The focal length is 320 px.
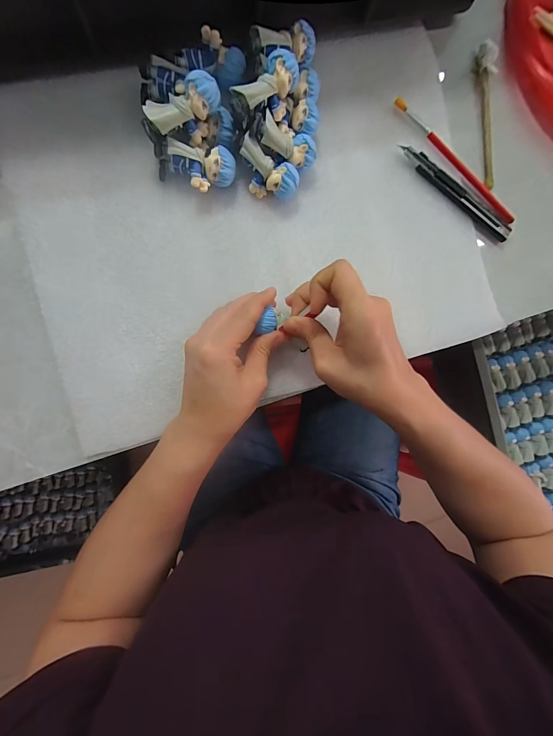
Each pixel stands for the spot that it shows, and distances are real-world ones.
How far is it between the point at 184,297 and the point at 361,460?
360 mm

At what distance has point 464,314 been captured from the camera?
0.316 meters

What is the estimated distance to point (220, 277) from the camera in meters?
0.284

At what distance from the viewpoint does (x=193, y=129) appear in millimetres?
253

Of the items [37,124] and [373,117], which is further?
[373,117]

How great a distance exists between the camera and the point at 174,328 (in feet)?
0.914

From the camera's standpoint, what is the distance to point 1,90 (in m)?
0.264

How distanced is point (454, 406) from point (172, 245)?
50.8cm

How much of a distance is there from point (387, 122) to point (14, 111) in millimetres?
326

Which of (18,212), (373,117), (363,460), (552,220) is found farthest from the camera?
(363,460)

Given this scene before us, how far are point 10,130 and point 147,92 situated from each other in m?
0.116

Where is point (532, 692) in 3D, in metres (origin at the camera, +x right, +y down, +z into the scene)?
(0.127, 0.162, 0.159)

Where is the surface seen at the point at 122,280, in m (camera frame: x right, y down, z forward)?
(-0.131, -0.075, 0.271)

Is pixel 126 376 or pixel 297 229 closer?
pixel 126 376

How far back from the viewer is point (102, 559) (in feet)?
0.826

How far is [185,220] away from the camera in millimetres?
280

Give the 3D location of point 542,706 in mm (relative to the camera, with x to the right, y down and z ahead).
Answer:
(128, 163, 154)

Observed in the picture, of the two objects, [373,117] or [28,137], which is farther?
[373,117]

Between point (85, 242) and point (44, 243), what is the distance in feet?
0.101

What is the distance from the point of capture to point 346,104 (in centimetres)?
30.2

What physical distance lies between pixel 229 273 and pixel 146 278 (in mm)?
71

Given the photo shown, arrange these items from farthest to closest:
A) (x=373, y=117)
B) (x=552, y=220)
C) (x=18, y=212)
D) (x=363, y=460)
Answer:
1. (x=363, y=460)
2. (x=552, y=220)
3. (x=373, y=117)
4. (x=18, y=212)

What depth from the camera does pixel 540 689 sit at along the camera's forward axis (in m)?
0.160
